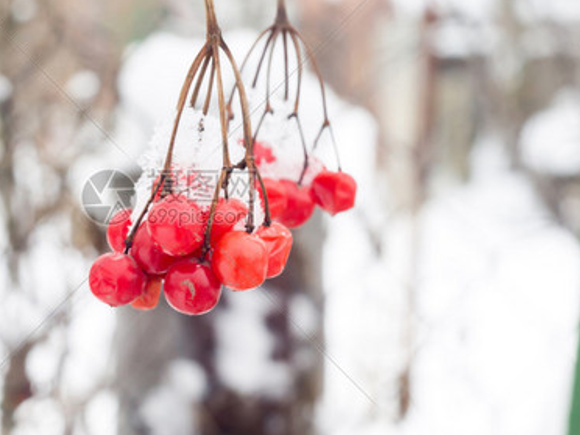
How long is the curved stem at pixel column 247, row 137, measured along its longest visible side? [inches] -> 1.1 inches
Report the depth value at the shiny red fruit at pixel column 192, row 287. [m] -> 0.151 meters
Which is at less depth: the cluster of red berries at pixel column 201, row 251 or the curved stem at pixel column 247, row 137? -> the curved stem
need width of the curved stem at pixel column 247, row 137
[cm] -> 0.1 centimeters
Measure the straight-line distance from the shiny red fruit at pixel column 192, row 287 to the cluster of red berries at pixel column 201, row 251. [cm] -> 0.8 centimeters
